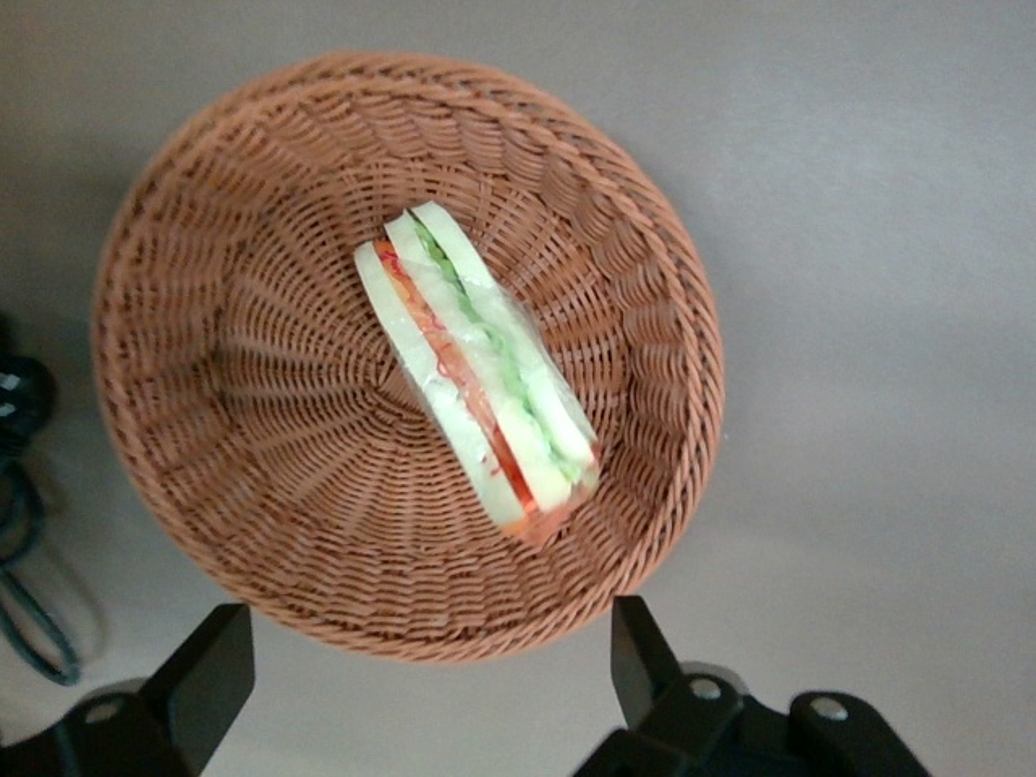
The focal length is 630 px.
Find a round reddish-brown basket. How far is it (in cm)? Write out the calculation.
Position in the image: (185, 259)
Opposite edges: (157, 156), (661, 559)
Size in the image = √((661 - 157)² + (559 - 156)²) = 645 px
Actual size ≈ 28.8 cm
Distance = focal length × actual size / size in the image = 630 × 28.8 / 645 = 28.1 cm
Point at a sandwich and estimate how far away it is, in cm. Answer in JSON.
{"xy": [478, 390], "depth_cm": 26.1}
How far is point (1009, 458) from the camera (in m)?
0.334
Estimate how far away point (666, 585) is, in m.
0.374
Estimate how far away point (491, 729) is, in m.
0.421
